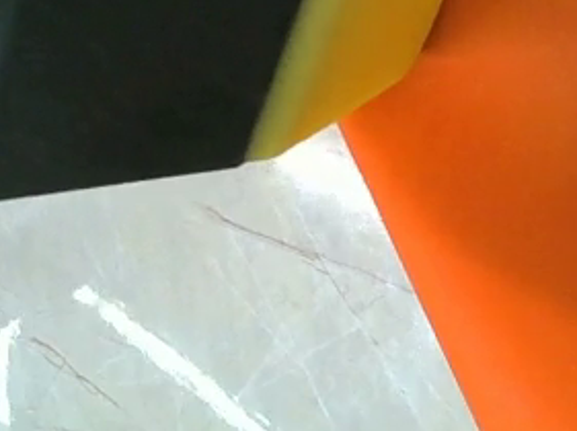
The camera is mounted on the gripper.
Operator: how far point x=5, y=347 from point x=573, y=323
Report lengths in metres. Answer in a sentence.
Robot: The distance of point x=5, y=347 from point x=573, y=323 is about 0.154 meters.
Operator: In this picture, how far from the camera is point x=278, y=19? Report lengths in metres. Answer in a sentence.
Robot: The camera is separated from point x=278, y=19 by 0.088 meters.
Operator: What's the camera's distance to point x=5, y=347? Report lengths in metres. Answer in a sentence.
Robot: The estimated depth of point x=5, y=347 from the camera is 0.217 meters.
Operator: Depth to point x=543, y=411, please. Report lengths in metres. Answer in a sentence.
Robot: Point x=543, y=411 is at a depth of 0.130 meters.
